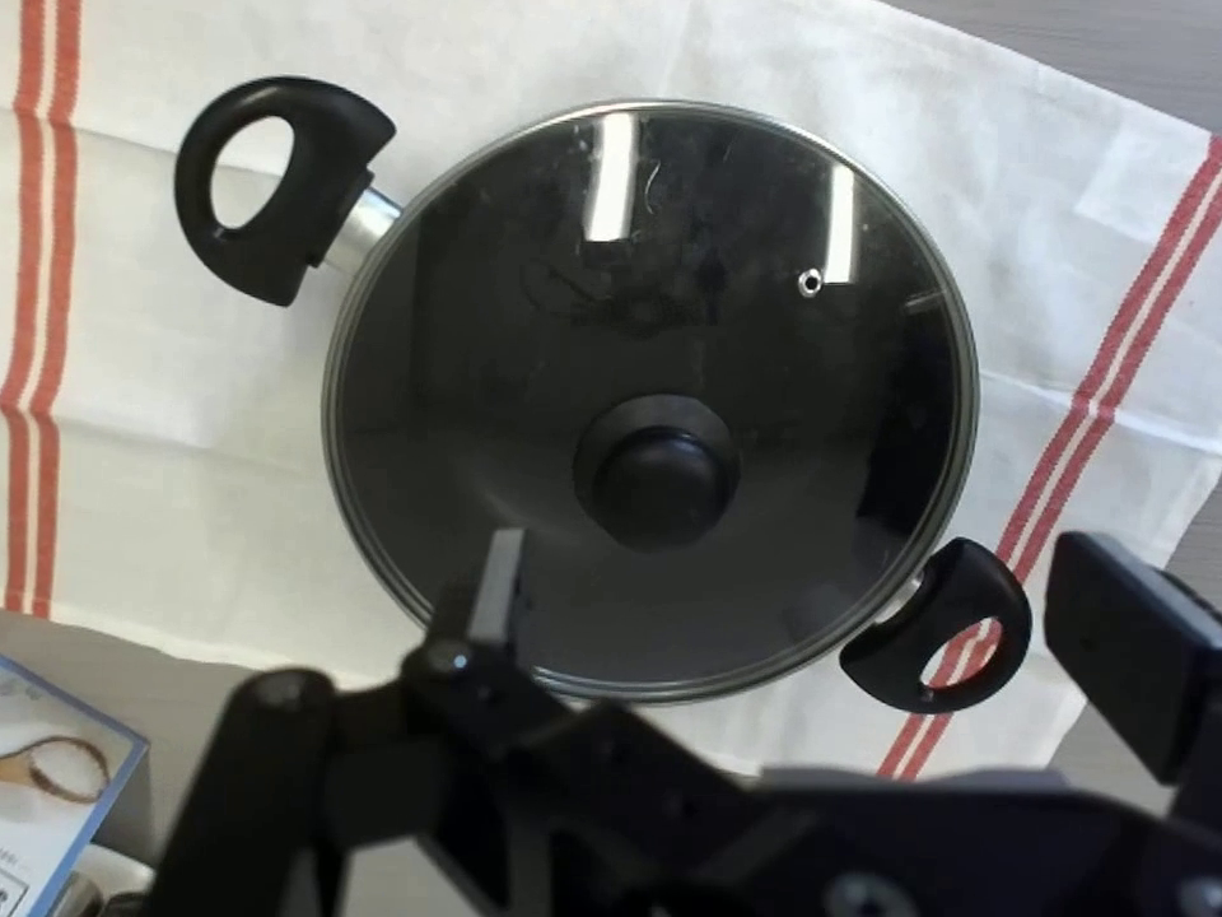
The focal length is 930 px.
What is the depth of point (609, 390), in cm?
33.8
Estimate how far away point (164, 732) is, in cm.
56.3
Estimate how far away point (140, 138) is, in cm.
41.7
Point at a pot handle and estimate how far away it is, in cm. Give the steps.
Pixel: (942, 631)
Edges: (888, 704), (1012, 575)
Size in the image = √((1012 - 888)² + (704 - 575)²) = 179 px
Actual size ≈ 7.9 cm
Depth = focal length · actual size / size in the image = 930 · 7.9 / 179 = 41.0 cm
